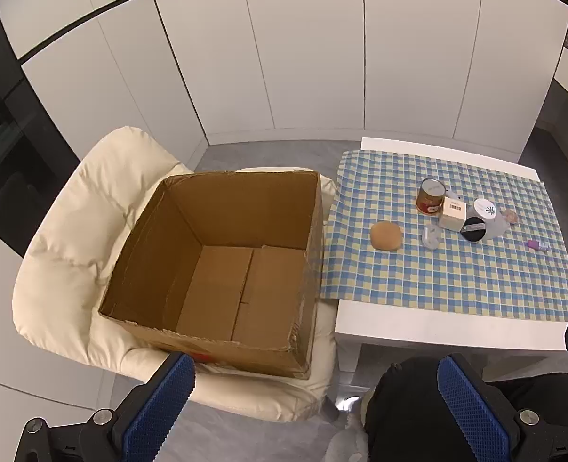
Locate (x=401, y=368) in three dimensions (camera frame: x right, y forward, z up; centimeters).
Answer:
(18.2, 39.0, -21.4)

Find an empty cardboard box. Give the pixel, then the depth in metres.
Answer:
(219, 264), 0.627 metres

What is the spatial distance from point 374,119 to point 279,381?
1275 mm

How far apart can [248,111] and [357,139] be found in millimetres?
587

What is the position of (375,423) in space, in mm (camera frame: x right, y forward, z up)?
(131, 342, -280)

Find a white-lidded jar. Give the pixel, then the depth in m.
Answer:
(487, 212), 0.498 m

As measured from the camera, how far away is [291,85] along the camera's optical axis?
1.264m

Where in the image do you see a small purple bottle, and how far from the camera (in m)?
(537, 246), 0.462 m

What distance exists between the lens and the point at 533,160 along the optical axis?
1224mm

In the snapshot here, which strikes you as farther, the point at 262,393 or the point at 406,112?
the point at 406,112

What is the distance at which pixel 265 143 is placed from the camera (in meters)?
1.568

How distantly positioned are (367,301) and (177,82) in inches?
54.16

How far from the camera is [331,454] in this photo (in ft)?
1.103

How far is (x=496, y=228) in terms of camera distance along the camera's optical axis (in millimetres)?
496

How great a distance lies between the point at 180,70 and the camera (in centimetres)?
125.8

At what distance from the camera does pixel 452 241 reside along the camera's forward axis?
52.1 cm

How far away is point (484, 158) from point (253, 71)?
106.2cm

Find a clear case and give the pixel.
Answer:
(430, 237)

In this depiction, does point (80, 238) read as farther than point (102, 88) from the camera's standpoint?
No

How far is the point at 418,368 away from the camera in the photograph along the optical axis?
0.371 meters

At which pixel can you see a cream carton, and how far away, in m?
[453, 212], 0.511 m

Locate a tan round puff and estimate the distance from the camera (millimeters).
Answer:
[386, 236], 540 millimeters

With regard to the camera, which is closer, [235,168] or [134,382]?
[134,382]
